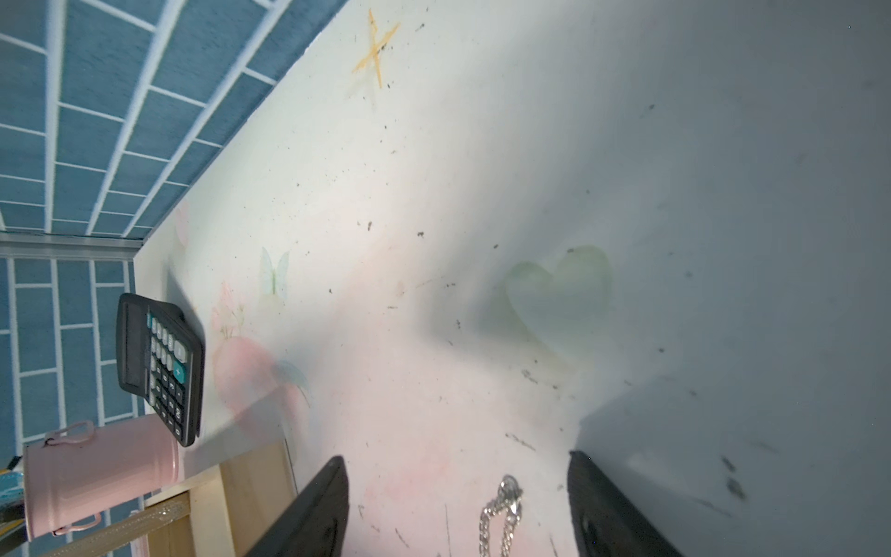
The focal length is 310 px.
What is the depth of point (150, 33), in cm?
19.5
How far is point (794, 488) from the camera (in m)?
0.07
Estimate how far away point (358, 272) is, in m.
0.16
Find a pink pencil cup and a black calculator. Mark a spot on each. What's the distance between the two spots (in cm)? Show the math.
Pink pencil cup: at (88, 470), depth ≈ 34.2 cm
Black calculator: at (159, 346), depth ≈ 33.5 cm
Difference across the image ≈ 15.3 cm
Depth difference = 34.2 − 33.5 = 0.7 cm
Straight-line distance = √(difference across the image² + depth difference²) = √(15.3² + 0.7²) = 15.3 cm
